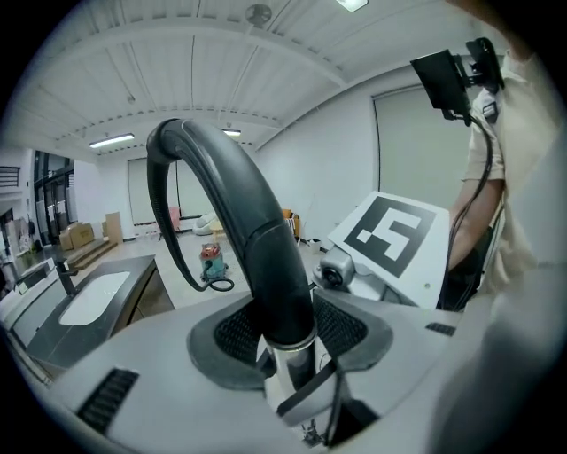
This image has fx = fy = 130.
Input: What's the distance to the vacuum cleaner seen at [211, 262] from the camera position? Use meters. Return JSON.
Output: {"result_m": 1.559}
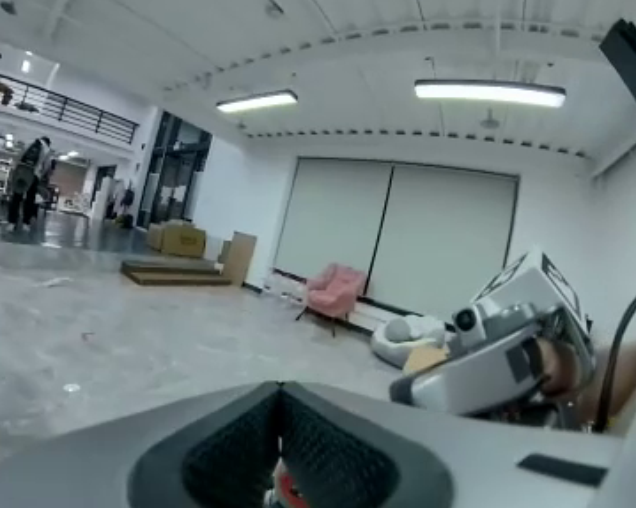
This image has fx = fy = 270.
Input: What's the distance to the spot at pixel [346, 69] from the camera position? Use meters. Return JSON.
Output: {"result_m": 2.456}
